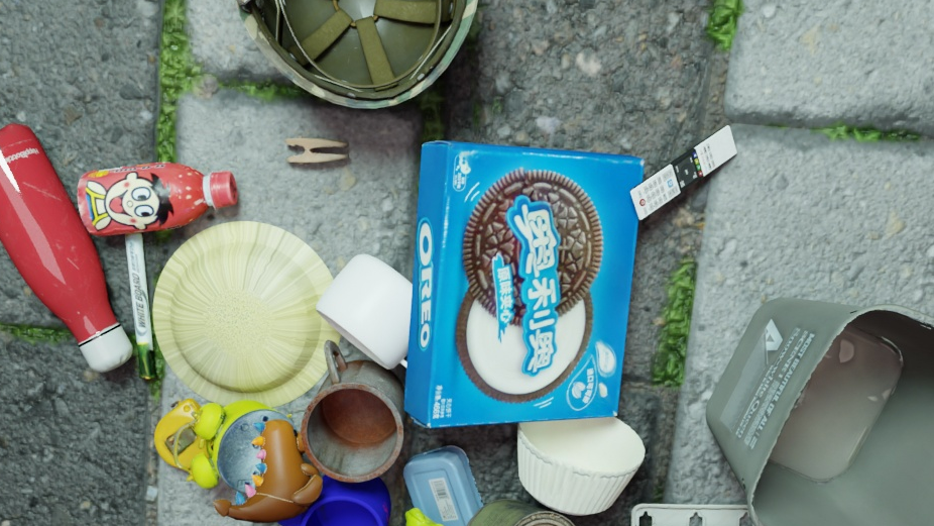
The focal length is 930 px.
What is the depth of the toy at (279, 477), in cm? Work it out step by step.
Endpoints: (286, 420), (224, 516)
True span ≈ 10.1 cm
Span in pixels = sqrt((286 - 224)^2 + (516 - 420)^2) = 114 px
Depth = focal length * true span / span in pixels = 930 * 10.1 / 114 = 82.4 cm
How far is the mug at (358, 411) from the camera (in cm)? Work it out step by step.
Endpoints: (331, 341), (332, 478)
True span ≈ 12.5 cm
Span in pixels = sqrt((332 - 331)^2 + (478 - 341)^2) = 137 px
Depth = focal length * true span / span in pixels = 930 * 12.5 / 137 = 84.9 cm
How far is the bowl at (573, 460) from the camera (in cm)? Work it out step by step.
Endpoints: (517, 456), (645, 456)
True span ≈ 11.7 cm
Span in pixels = 645 - 517 = 128 px
Depth = focal length * true span / span in pixels = 930 * 11.7 / 128 = 85.0 cm
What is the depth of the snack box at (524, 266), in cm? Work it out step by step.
Endpoints: (524, 147), (524, 422)
True span ≈ 23.9 cm
Span in pixels = 422 - 147 = 275 px
Depth = focal length * true span / span in pixels = 930 * 23.9 / 275 = 80.8 cm
